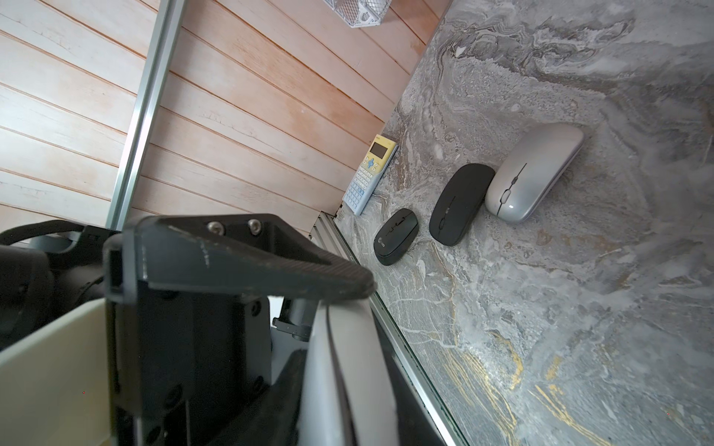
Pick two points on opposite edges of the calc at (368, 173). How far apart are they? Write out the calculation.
Physical span ≈ 15.8 cm
Edge pixels: (350, 208), (388, 139)
Span in pixels = sqrt((388 - 350)^2 + (208 - 139)^2) = 79 px
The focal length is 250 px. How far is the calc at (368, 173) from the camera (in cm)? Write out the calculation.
Distance from the camera = focal length * physical span / span in pixels = 250 * 15.8 / 79 = 50.0 cm
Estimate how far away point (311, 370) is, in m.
0.064
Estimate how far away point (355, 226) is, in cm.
54.9
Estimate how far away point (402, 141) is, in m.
0.494
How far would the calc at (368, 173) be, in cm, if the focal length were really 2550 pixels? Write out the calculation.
Distance from the camera = focal length * physical span / span in pixels = 2550 * 15.8 / 79 = 510.0 cm
